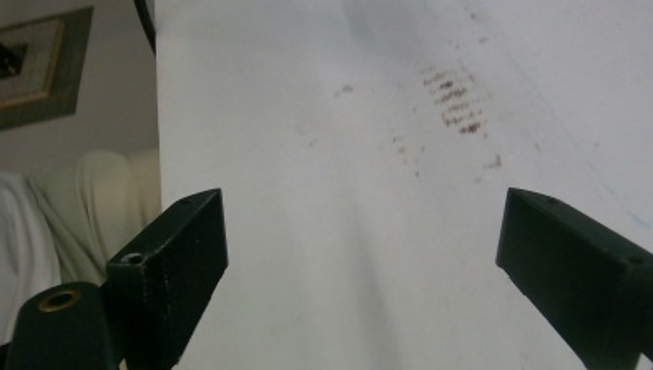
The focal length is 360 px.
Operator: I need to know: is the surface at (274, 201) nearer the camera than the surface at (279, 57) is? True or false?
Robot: True
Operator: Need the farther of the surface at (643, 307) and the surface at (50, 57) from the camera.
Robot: The surface at (50, 57)
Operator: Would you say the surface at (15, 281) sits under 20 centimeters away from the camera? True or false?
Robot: False
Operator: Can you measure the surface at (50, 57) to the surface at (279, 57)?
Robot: ~159.5 centimeters
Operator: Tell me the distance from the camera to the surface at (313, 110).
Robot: ~29.3 centimeters
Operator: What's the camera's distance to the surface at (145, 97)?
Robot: ~129.4 centimeters
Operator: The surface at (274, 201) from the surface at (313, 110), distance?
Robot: ~8.5 centimeters
